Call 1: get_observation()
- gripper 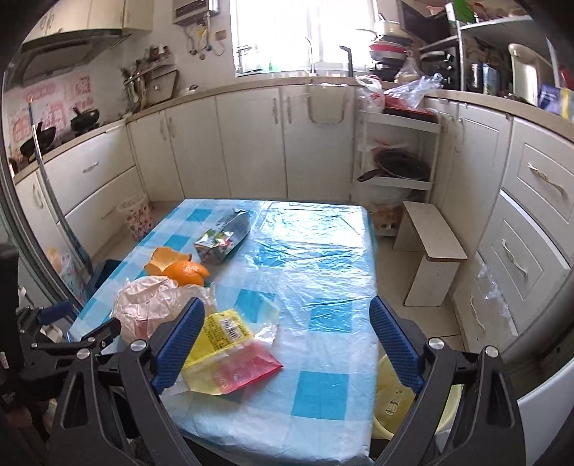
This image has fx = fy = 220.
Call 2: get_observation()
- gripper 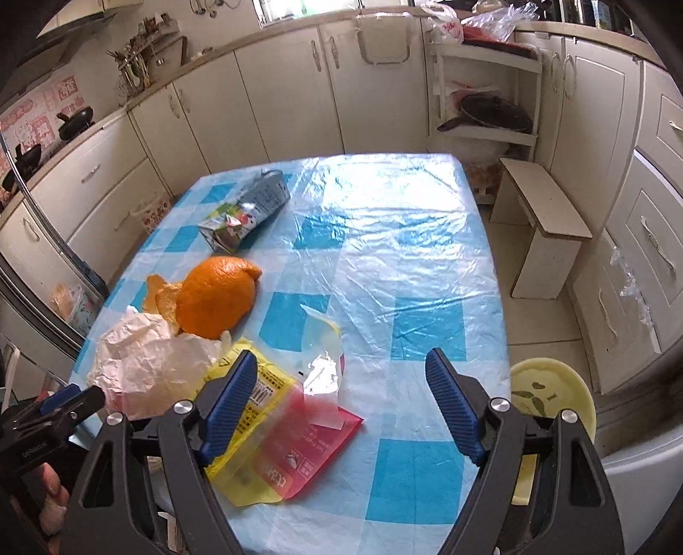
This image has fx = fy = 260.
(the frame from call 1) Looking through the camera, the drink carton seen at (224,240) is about 37 centimetres away.
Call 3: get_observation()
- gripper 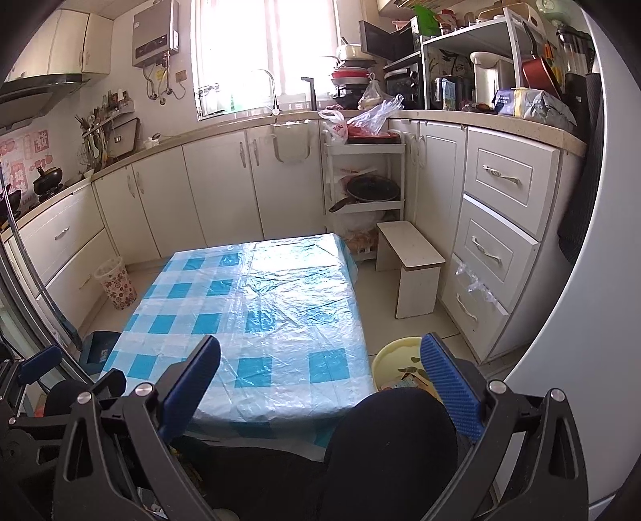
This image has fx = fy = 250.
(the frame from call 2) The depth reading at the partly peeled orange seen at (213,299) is 20 centimetres.
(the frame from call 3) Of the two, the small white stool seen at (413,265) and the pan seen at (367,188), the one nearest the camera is the small white stool.
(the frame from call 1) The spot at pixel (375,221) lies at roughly 97 centimetres from the camera.
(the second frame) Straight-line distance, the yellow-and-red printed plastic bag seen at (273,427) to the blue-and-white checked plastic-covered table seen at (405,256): 18 centimetres.
